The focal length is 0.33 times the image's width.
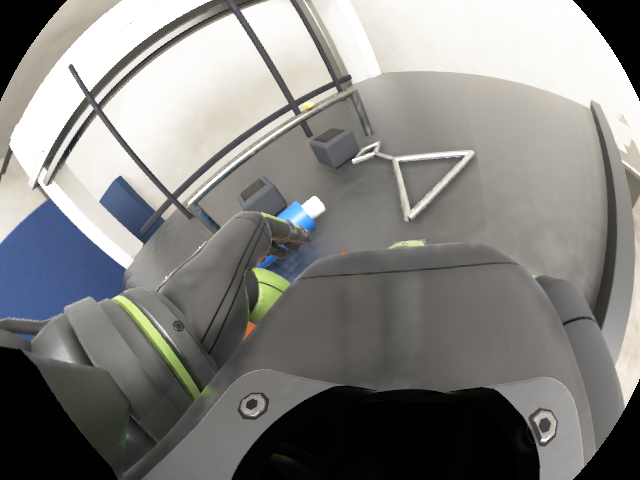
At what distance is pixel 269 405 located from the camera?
1.4 cm

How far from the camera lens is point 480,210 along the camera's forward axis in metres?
0.296

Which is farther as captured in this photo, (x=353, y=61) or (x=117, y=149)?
(x=117, y=149)

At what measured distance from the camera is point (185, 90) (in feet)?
7.080

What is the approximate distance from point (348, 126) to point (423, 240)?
78.2 cm

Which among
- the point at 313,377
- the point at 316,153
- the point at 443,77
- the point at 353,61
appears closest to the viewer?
the point at 313,377

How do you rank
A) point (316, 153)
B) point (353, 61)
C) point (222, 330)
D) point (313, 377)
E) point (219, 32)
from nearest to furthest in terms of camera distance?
1. point (313, 377)
2. point (222, 330)
3. point (316, 153)
4. point (353, 61)
5. point (219, 32)

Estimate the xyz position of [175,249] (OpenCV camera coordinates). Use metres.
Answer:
(-0.609, 0.040, 0.741)

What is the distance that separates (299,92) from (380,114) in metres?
3.248

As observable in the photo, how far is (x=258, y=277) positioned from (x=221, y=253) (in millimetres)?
21

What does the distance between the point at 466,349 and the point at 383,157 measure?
0.539 meters

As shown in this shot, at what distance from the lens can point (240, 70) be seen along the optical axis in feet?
7.902

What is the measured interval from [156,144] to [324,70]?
10.475 ft

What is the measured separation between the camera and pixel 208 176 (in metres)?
3.102

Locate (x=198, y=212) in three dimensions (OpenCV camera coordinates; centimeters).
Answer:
(-31.0, -7.0, 47.3)

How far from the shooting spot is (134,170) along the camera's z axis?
231.3 centimetres

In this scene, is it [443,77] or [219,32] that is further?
[219,32]

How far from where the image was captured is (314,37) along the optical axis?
0.738 meters

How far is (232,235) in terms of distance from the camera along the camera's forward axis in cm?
10.4

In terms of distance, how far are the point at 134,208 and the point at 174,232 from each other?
2.632 metres

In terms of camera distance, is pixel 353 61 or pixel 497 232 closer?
pixel 497 232

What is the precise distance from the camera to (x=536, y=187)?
0.830ft

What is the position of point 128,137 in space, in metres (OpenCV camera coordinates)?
(-2.962, -1.585, 2.002)
